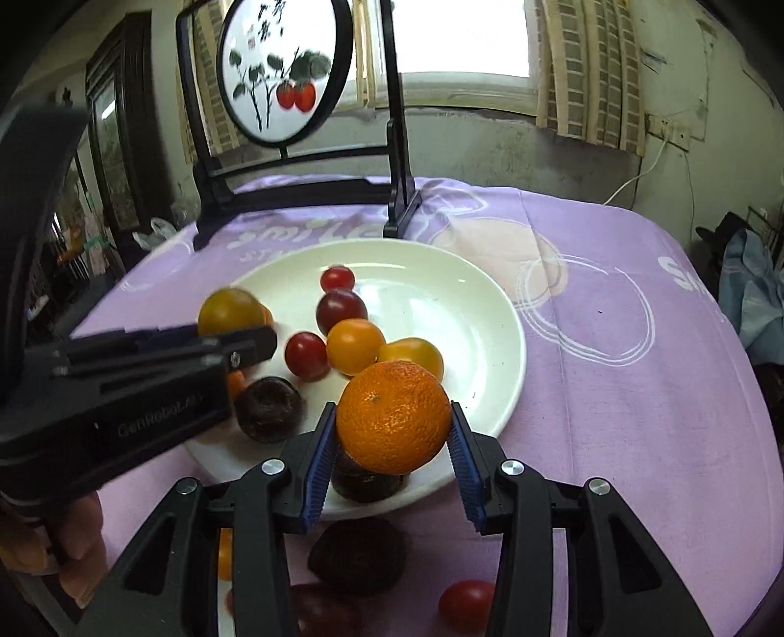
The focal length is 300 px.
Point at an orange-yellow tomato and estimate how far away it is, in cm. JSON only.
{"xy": [355, 341], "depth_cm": 18.5}
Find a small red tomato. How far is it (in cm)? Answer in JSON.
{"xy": [306, 350], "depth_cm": 19.4}
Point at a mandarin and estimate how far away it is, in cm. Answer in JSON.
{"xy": [393, 423], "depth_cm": 9.5}
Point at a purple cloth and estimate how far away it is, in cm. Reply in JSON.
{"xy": [641, 392], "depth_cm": 16.6}
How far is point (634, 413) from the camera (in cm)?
15.7
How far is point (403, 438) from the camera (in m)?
0.09
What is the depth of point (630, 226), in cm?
33.2
